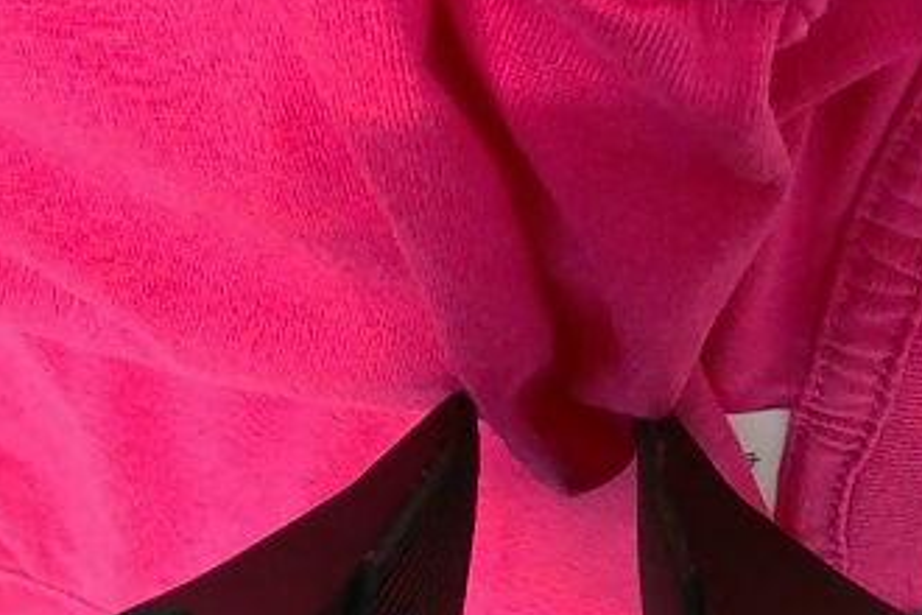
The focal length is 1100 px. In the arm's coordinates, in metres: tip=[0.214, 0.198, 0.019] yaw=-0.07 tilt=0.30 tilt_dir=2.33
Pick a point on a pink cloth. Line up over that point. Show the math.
Pink cloth: pixel (269, 29)
Where the gripper would land: (555, 420)
Error right in the image ≈ -0.026 m
Error up in the image ≈ 0.058 m
Image right, in the arm's axes = (cos(yaw), sin(yaw)) = (cos(-0.07), sin(-0.07)) = (0.998, -0.070)
Image up, in the arm's axes = (-sin(yaw), cos(yaw)) = (0.070, 0.998)
Move = error right × image right + error up × image up = -0.026 × (0.998, -0.070) + 0.058 × (0.070, 0.998) = (-0.022, 0.060) m
Target = tip + move = (0.214, 0.198) + (-0.022, 0.060) = (0.192, 0.258) m
Length of the move = √((-0.022)² + 0.060²) = 0.064 m
Lined up before moving (within 0.02 m)? 0.064 ≥ 0.02, so no
